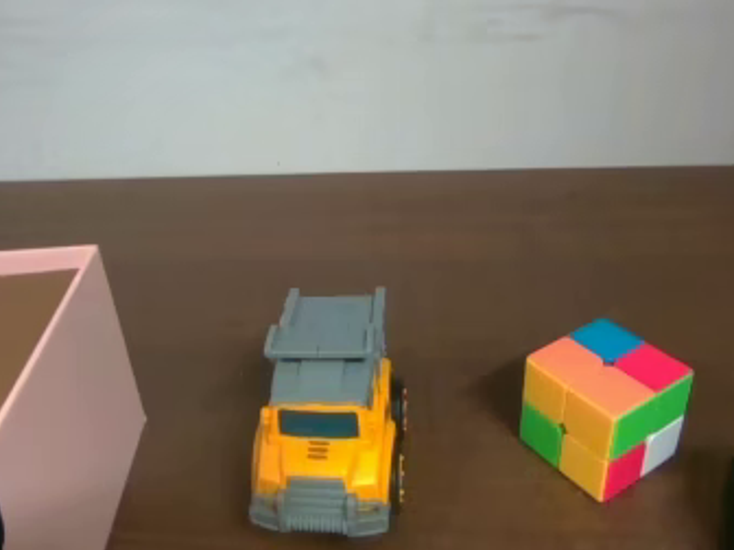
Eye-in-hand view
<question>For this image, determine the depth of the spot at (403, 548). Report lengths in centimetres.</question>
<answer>29.4 centimetres.</answer>
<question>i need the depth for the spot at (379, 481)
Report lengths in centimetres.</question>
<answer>27.9 centimetres.</answer>
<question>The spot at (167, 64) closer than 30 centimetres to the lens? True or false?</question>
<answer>False.</answer>
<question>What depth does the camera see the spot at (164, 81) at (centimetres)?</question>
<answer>59.5 centimetres.</answer>
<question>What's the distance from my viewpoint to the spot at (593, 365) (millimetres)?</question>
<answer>310 millimetres.</answer>
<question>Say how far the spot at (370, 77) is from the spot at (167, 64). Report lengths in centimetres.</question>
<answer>17.3 centimetres.</answer>
